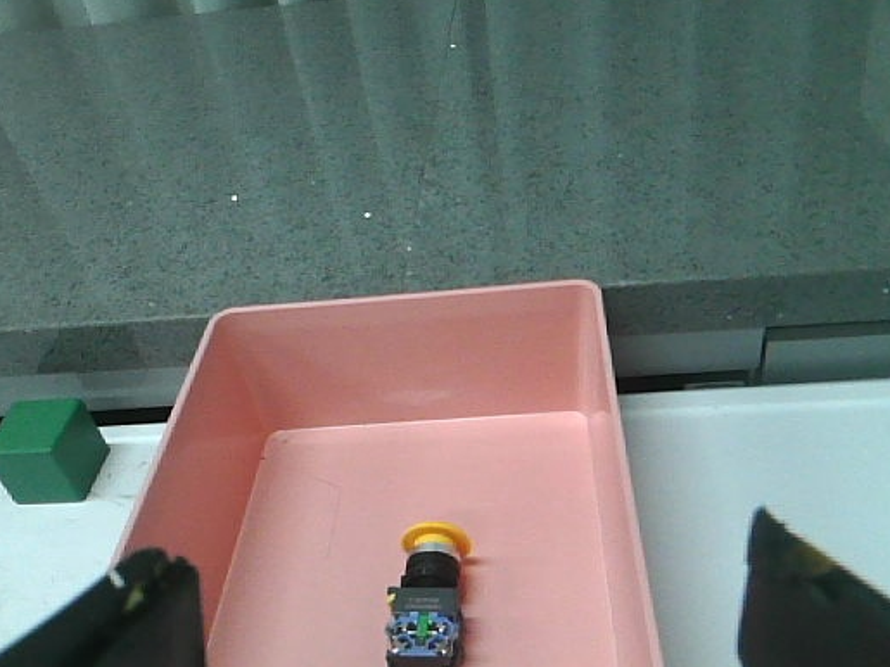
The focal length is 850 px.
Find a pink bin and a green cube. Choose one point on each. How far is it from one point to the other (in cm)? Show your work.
Pink bin: pixel (336, 424), depth ≈ 58.0 cm
Green cube: pixel (47, 450), depth ≈ 53.5 cm
Offset in the image plane ≈ 17.4 cm
Depth offset = 58.0 - 53.5 = 4.5 cm
Distance = √(offset in the image plane² + depth offset²) = √(17.4² + 4.5²) = 18.0 cm
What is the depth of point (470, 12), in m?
0.935
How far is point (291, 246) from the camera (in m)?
0.597
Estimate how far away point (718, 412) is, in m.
0.555
